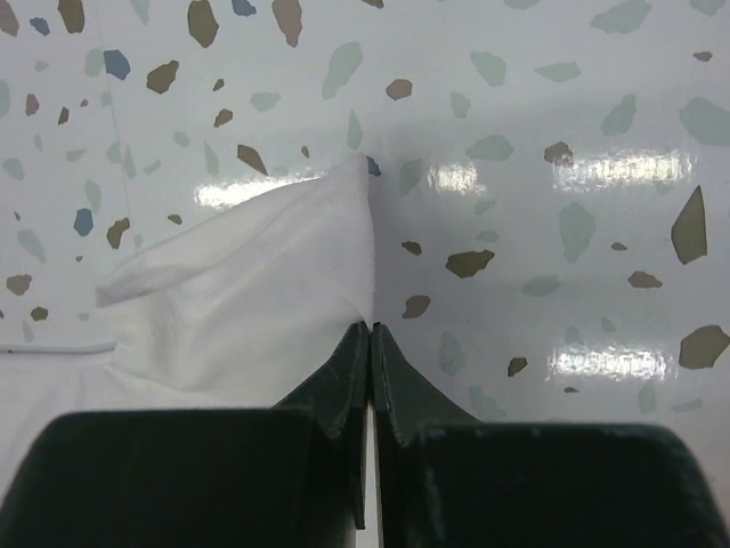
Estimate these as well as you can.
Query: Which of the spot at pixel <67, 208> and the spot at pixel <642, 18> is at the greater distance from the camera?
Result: spot at pixel <67, 208>
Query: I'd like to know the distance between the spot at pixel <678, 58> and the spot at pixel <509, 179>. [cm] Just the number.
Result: 6.6
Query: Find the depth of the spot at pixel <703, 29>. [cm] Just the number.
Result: 14.5
